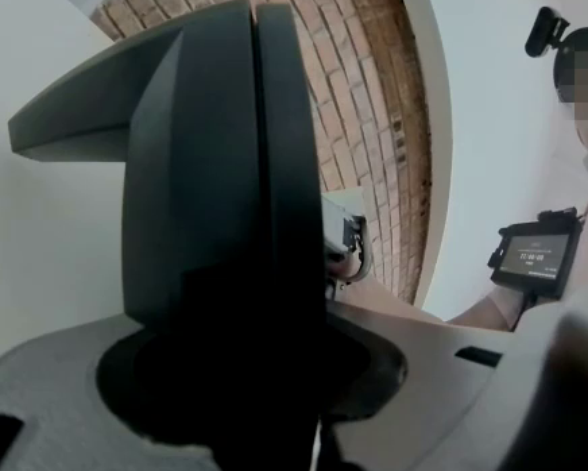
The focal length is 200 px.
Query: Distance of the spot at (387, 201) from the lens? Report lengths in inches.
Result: 32.8 inches
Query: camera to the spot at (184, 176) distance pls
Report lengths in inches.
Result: 3.1 inches
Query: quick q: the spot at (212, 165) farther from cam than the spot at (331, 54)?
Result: no
